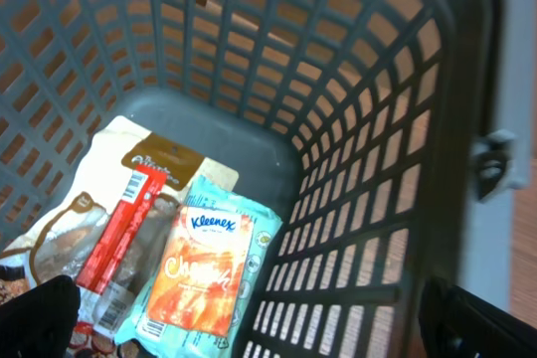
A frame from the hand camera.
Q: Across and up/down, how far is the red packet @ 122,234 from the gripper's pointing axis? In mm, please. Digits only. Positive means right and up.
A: (-111, -102)
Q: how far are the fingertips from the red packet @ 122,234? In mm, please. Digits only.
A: 228
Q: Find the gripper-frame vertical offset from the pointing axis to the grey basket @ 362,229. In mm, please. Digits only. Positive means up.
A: -37
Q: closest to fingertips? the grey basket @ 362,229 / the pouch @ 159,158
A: grey basket
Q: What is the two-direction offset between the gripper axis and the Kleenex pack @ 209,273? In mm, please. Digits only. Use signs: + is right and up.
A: (-21, -70)
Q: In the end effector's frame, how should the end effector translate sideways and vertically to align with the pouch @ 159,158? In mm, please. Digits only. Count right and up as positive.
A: (-92, -61)
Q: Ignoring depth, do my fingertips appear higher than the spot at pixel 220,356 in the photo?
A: yep
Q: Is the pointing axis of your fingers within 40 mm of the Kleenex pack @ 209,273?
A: nope
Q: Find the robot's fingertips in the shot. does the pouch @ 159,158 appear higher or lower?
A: higher
